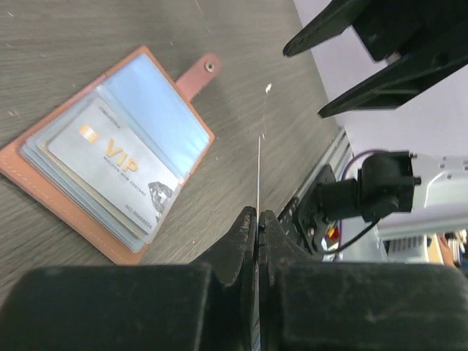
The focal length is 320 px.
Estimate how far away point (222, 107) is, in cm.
35.6
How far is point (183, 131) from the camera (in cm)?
27.9
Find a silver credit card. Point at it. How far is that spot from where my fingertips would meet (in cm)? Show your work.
Where the fingertips would meet: pixel (255, 215), depth: about 14.9 cm
Silver credit card: pixel (96, 145), depth: about 20.1 cm
Forward = object depth - fingertip depth = 20.1 - 14.9 = 5.2 cm
Right of the fingertips: about -10.3 cm
Down from the fingertips: about -3.8 cm
Straight-line distance = sqrt(forward^2 + right^2 + down^2) = sqrt(5.2^2 + (-10.3)^2 + (-3.8)^2) = 12.1 cm
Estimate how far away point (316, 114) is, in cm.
62.1
